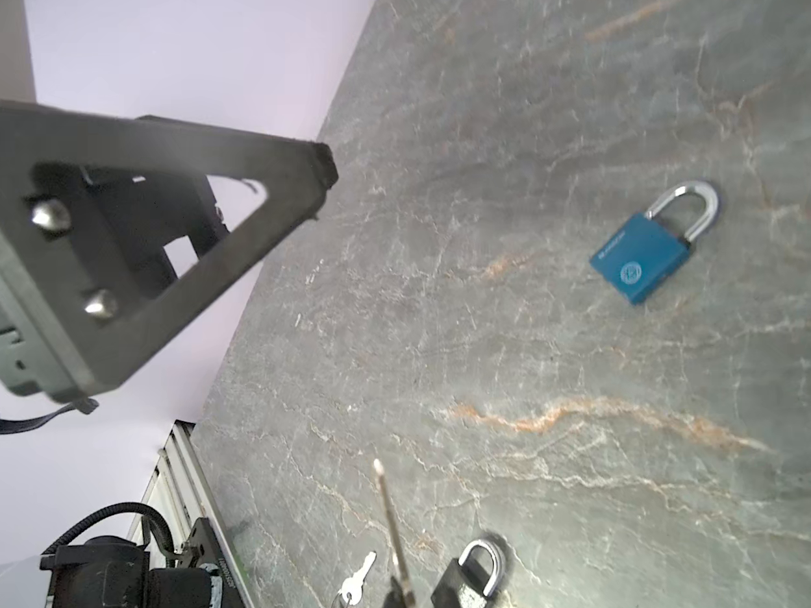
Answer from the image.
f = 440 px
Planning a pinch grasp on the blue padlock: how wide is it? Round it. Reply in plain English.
Width-wise, the blue padlock comes in at 3 cm.
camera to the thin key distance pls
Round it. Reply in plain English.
The thin key is at a depth of 33 cm.
